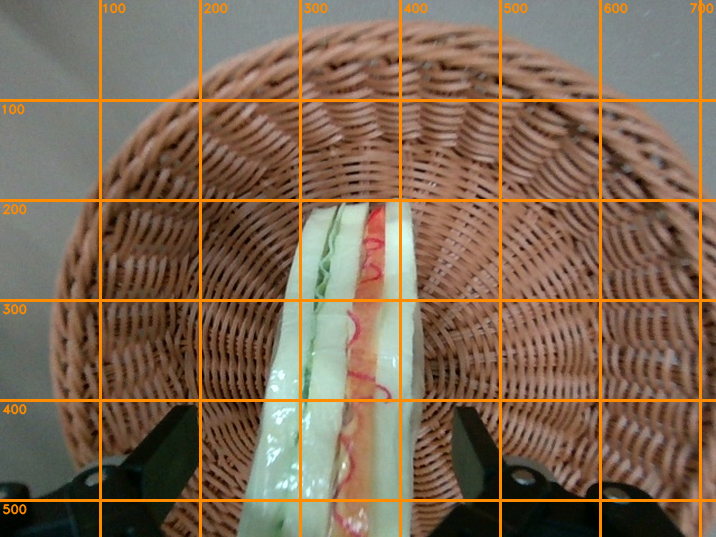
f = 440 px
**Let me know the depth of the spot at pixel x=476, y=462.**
0.116 meters

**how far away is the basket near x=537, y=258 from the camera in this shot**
0.205 meters

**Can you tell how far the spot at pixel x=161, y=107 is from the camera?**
0.168 meters

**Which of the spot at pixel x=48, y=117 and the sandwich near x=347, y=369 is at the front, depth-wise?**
the sandwich near x=347, y=369

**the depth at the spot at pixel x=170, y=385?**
0.232 meters

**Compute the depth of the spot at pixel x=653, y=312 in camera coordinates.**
0.186 meters

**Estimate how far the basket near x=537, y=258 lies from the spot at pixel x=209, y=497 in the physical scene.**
0.210 meters

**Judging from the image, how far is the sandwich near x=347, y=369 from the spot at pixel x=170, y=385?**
0.133 meters

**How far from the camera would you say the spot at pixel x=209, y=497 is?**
0.231 meters

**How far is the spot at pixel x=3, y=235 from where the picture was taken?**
0.240 meters

